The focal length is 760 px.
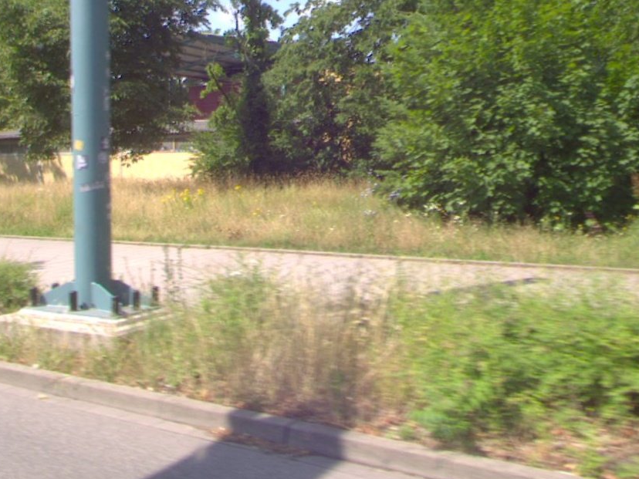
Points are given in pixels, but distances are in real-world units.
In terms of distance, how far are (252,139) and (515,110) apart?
49.6 feet

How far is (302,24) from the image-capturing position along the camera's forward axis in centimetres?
2341

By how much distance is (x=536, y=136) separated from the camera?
13.0 meters

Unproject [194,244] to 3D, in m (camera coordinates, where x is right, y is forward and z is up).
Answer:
(-2.23, 13.52, -0.08)

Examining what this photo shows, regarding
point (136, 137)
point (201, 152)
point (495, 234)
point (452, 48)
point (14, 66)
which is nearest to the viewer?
point (495, 234)

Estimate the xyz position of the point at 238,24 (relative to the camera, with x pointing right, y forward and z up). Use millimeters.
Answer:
(-2856, 26327, 7329)

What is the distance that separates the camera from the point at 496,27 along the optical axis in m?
13.2

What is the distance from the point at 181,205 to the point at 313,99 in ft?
34.7

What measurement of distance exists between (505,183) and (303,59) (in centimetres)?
1292

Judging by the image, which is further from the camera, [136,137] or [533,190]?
[136,137]

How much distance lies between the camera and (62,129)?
75.5ft

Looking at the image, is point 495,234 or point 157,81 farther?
point 157,81

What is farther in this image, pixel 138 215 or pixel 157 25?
pixel 157 25

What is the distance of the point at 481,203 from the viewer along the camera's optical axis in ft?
42.5

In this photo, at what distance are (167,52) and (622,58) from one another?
586 inches

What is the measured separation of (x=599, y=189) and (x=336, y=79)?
14882 millimetres

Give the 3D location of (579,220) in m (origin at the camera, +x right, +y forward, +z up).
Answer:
(4.64, 13.61, 0.33)

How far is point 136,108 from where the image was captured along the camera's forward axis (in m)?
22.2

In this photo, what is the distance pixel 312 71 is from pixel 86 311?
17.6 meters

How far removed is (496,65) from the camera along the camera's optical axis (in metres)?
13.8

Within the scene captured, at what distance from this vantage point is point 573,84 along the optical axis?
1338 cm

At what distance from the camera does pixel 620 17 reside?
19.7 m

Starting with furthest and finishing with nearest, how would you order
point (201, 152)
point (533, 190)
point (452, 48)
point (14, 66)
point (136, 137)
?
point (201, 152), point (136, 137), point (14, 66), point (533, 190), point (452, 48)
